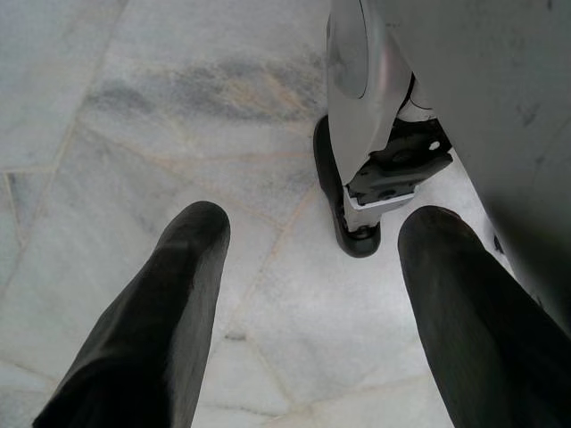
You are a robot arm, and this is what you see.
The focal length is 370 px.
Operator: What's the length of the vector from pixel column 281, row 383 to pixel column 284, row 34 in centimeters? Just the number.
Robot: 50.7
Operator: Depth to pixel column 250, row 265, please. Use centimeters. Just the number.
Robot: 53.1
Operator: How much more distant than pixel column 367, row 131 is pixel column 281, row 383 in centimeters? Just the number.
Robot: 35.6
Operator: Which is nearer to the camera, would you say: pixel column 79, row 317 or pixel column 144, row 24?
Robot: pixel column 144, row 24
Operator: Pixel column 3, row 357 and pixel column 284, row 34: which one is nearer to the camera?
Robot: pixel column 284, row 34
